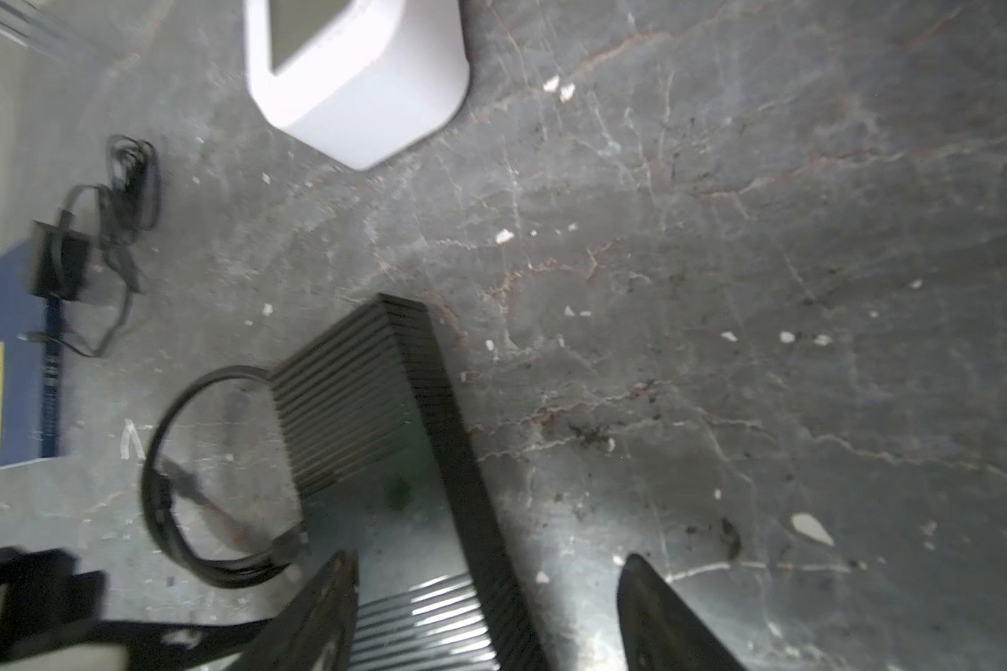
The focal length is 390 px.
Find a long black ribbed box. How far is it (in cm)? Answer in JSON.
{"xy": [394, 498], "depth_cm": 12.9}
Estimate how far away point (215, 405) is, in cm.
22.1
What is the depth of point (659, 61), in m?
0.13
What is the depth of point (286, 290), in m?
0.20
